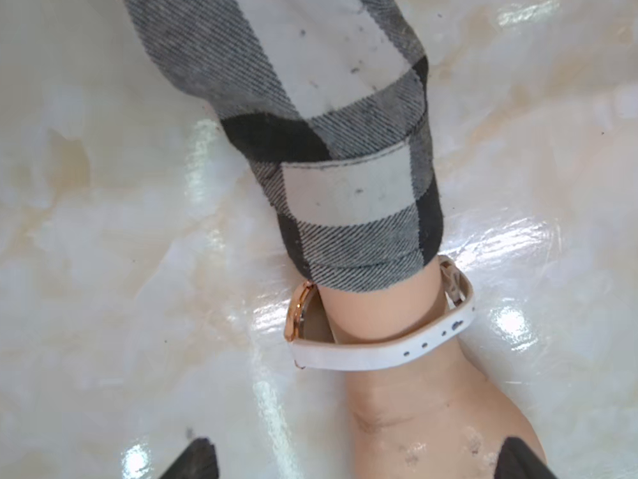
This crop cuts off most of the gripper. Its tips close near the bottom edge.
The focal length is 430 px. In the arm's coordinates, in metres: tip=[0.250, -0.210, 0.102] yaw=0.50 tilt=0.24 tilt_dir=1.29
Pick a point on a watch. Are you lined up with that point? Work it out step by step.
Watch: at (306, 330)
Going straight down, the gripper lands at: (336, 328)
Offset right in the image ≈ -0.010 m
Offset up in the image ≈ -0.007 m
Image right, in the arm's axes = (cos(yaw), sin(yaw)) = (cos(0.50), sin(0.50)) = (0.878, 0.479)
Image up, in the arm's axes = (-sin(yaw), cos(yaw)) = (-0.479, 0.878)
Move = offset right × image right + offset up × image up = -0.010 × (0.878, 0.479) + (-0.007) × (-0.479, 0.878) = (-0.005, -0.011) m
New position = tip + move = (0.250, -0.210) + (-0.005, -0.011) = (0.245, -0.221) m
Distance to move = √((-0.005)² + (-0.011)²) = 0.012 m
Lined up (within 0.02 m)? 0.012 < 0.02, so yes
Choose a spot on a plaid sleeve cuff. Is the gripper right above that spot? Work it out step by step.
Plaid sleeve cuff: at (272, 27)
Going straight down, the gripper lands at: (336, 328)
Offset right in the image ≈ -0.014 m
Offset up in the image ≈ 0.086 m
Image right, in the arm's axes = (cos(yaw), sin(yaw)) = (cos(0.50), sin(0.50)) = (0.878, 0.479)
Image up, in the arm's axes = (-sin(yaw), cos(yaw)) = (-0.479, 0.878)
Move = offset right × image right + offset up × image up = -0.014 × (0.878, 0.479) + 0.086 × (-0.479, 0.878) = (-0.053, 0.069) m
New position = tip + move = (0.250, -0.210) + (-0.053, 0.069) = (0.197, -0.141) m
Distance to move = √((-0.053)² + 0.069²) = 0.087 m
Lined up (within 0.02 m)? 0.087 ≥ 0.02, so no
